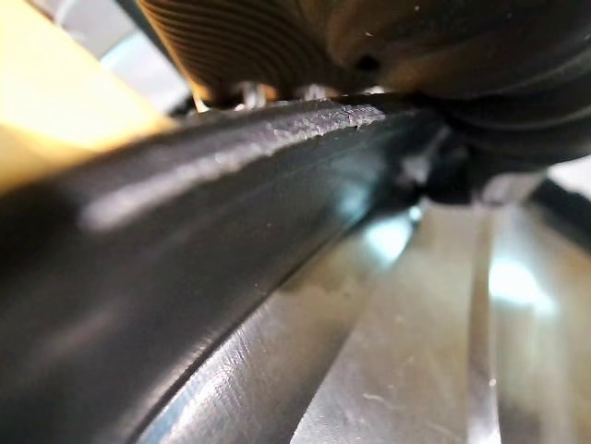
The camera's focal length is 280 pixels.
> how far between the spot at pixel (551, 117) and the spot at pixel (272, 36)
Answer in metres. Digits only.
0.071
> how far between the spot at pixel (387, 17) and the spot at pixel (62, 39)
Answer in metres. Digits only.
0.163
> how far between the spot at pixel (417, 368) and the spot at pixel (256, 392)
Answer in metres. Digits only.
0.045
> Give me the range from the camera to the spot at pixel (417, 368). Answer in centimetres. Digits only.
7.8
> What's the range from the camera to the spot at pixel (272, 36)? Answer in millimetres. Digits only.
63
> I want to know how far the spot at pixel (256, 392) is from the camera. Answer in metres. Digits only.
0.068
